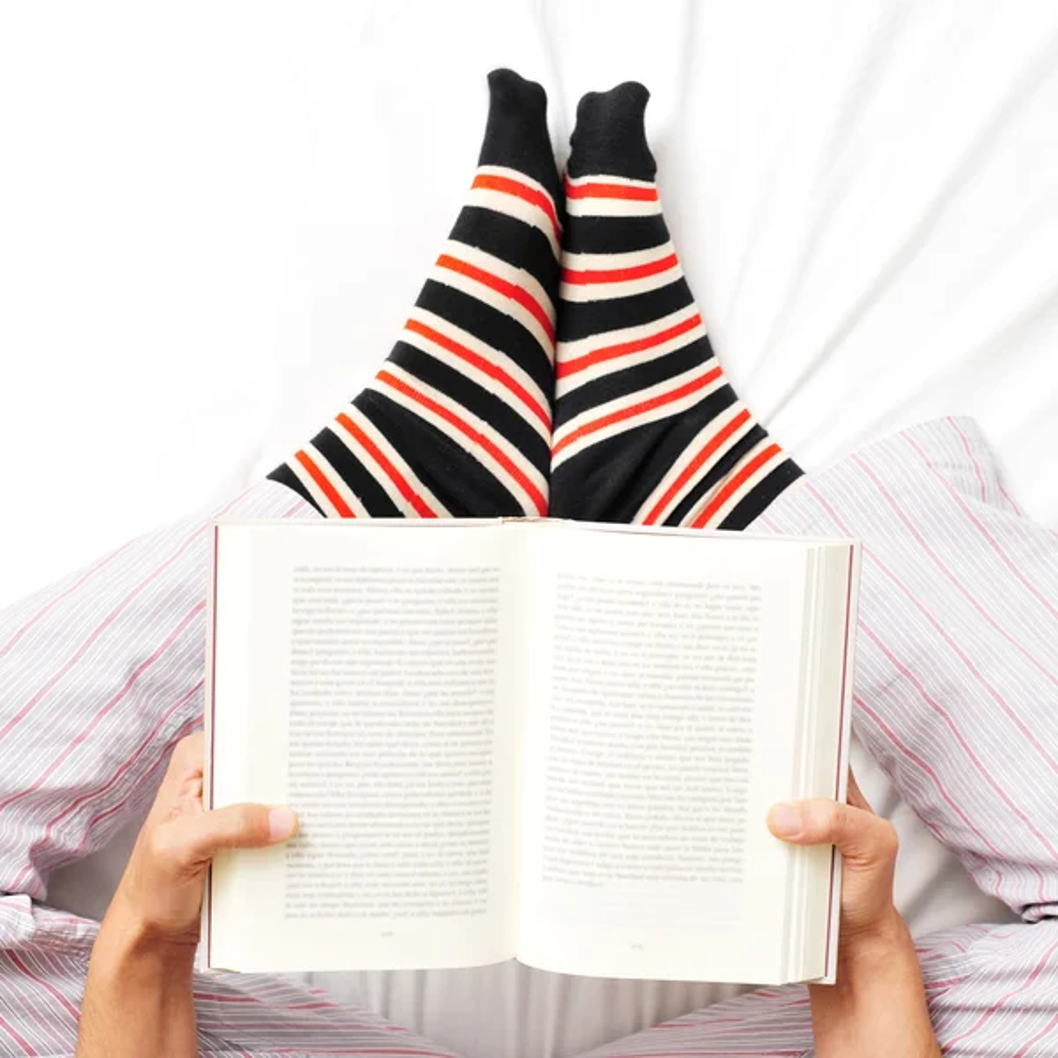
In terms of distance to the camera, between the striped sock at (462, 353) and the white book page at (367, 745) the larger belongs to the striped sock.
